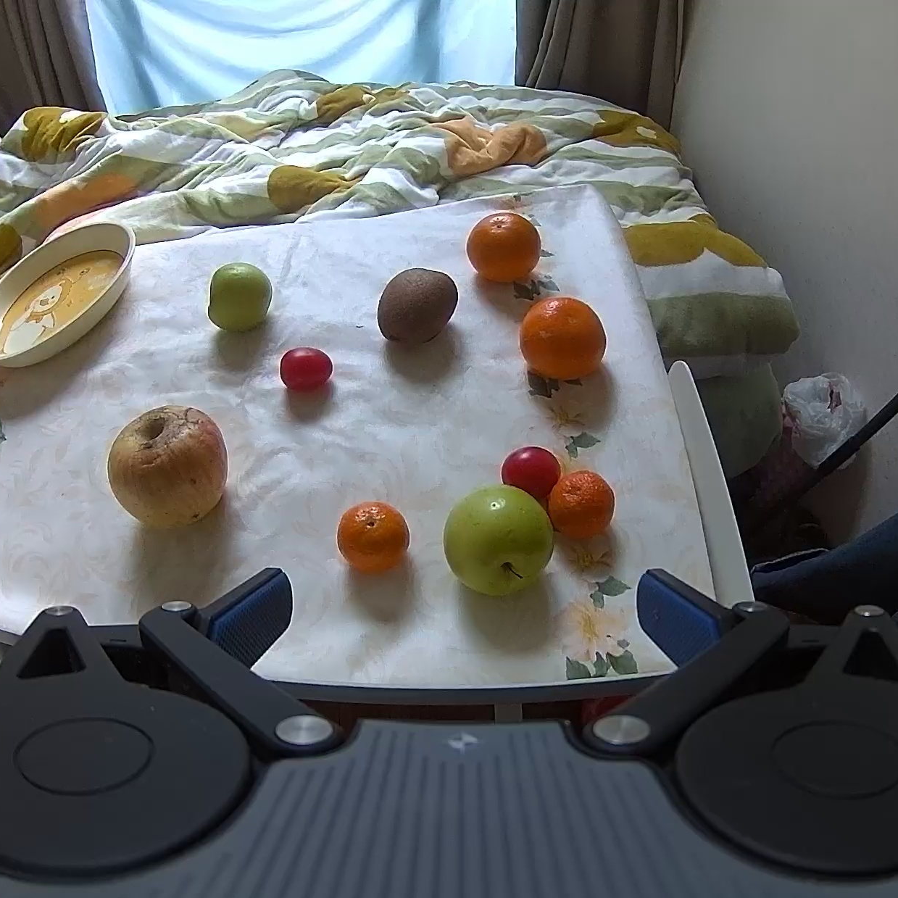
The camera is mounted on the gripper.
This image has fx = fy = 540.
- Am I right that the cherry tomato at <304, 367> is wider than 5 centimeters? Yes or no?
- no
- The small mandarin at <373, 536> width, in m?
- 0.037 meters
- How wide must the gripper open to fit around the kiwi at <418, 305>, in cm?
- 5.1 centimeters
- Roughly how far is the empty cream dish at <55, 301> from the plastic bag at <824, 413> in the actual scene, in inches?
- 38.5 inches
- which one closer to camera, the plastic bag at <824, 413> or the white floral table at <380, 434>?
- the white floral table
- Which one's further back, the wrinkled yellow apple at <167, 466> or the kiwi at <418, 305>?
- the kiwi
